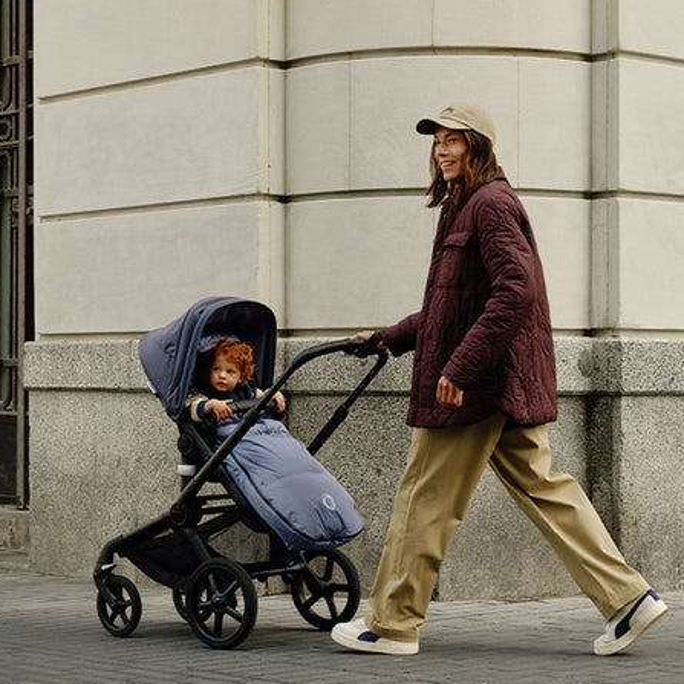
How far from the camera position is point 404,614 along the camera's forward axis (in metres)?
7.17

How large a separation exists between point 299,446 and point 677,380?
245 centimetres

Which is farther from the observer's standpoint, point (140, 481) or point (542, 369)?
point (140, 481)

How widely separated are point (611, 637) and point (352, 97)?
314 centimetres

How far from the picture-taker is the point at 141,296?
9.82m

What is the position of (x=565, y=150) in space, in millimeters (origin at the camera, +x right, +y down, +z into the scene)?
(1080, -925, 9085)

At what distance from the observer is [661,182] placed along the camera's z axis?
365 inches

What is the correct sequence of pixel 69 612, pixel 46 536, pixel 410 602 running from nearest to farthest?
pixel 410 602 → pixel 69 612 → pixel 46 536

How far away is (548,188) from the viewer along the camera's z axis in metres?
9.05

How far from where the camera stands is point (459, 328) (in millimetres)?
7156

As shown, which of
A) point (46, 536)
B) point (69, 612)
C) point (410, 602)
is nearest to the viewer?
point (410, 602)

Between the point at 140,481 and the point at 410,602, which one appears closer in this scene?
the point at 410,602

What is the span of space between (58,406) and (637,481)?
317cm

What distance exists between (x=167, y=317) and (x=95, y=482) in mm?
982

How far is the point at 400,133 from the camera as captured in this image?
894 cm

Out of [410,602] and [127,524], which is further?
[127,524]

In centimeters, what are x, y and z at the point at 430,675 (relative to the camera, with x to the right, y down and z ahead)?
(31, 118, 669)

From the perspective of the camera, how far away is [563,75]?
29.8 feet

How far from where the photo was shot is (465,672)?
22.2 ft

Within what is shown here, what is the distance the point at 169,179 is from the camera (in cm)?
969

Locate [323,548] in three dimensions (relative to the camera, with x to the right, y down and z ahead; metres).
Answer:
(-0.07, 0.81, 7.34)

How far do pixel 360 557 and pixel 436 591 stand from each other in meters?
0.41

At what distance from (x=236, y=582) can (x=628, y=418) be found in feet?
8.32
